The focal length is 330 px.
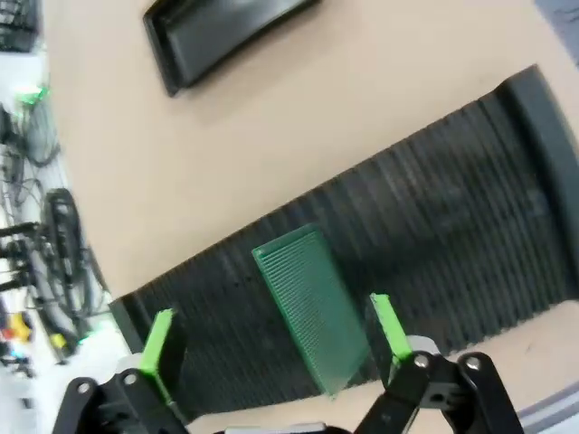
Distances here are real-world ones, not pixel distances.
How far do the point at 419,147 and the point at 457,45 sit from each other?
0.329ft

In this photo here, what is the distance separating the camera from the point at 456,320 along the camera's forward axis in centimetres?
23.1

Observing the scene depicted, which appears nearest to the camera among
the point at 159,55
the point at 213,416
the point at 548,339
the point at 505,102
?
the point at 505,102

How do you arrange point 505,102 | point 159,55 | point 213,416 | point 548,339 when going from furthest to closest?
point 213,416 → point 159,55 → point 548,339 → point 505,102

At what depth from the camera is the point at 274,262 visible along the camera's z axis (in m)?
0.209

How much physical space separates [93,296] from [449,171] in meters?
0.739

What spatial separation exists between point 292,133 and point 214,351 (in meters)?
0.235

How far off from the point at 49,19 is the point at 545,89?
0.797 metres

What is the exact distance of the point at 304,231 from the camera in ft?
0.821

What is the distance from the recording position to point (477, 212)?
21.5 cm

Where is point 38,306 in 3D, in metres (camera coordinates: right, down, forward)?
(-0.700, 0.229, 0.688)

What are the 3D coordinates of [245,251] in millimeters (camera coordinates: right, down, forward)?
(-42, 25, 292)

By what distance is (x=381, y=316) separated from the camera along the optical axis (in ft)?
0.386

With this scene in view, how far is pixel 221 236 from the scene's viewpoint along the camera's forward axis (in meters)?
0.324

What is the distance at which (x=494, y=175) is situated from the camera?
20.6cm

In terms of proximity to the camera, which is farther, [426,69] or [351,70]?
[351,70]

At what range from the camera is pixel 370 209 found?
24.6cm

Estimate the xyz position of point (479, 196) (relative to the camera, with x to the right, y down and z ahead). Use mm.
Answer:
(139, -20, 213)

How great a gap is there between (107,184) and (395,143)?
1.173 ft

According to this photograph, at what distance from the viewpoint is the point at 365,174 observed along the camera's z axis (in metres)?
0.243

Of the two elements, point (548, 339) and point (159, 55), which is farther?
point (159, 55)

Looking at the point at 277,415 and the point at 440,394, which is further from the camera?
the point at 277,415

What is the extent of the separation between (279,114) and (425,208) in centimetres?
15.2
